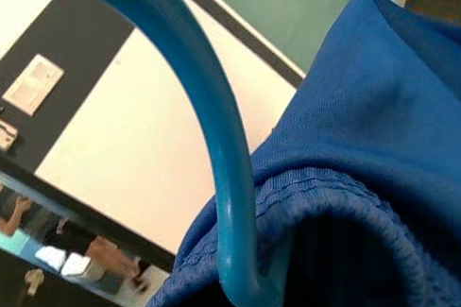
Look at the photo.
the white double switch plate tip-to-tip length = 15.3 cm
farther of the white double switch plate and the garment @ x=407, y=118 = the white double switch plate
